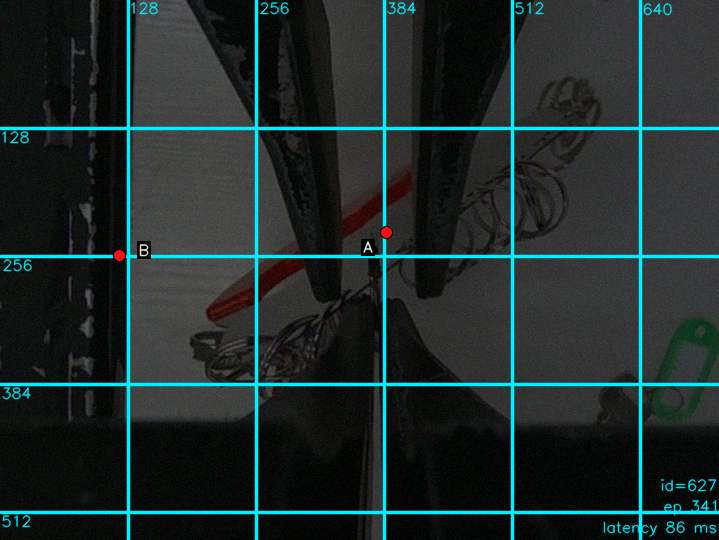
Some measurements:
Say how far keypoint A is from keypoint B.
11.2 cm
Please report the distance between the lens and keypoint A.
26.1 cm
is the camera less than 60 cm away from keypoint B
yes
